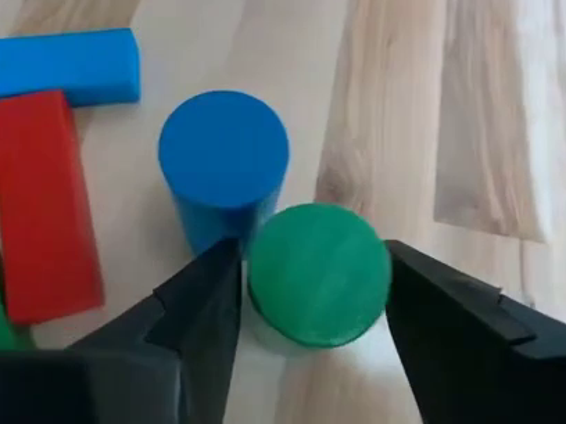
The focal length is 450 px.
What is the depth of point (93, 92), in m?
0.162
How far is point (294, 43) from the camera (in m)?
0.186
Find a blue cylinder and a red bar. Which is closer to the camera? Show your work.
Blue cylinder: pixel (225, 136), depth ≈ 10.2 cm
Red bar: pixel (49, 247), depth ≈ 13.5 cm
Depths: 10.2 < 13.5
Closer to the camera: blue cylinder
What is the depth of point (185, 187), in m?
0.097
